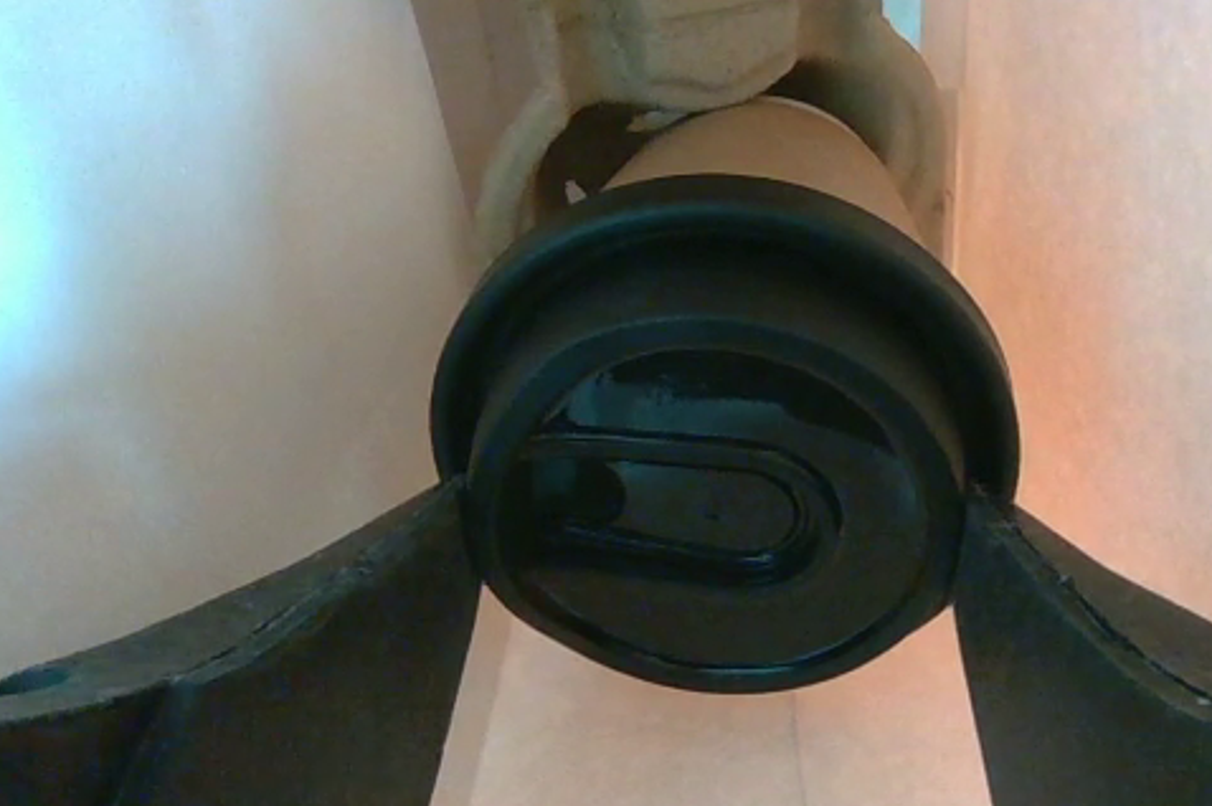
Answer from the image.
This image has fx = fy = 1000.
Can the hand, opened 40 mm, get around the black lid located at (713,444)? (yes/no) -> no
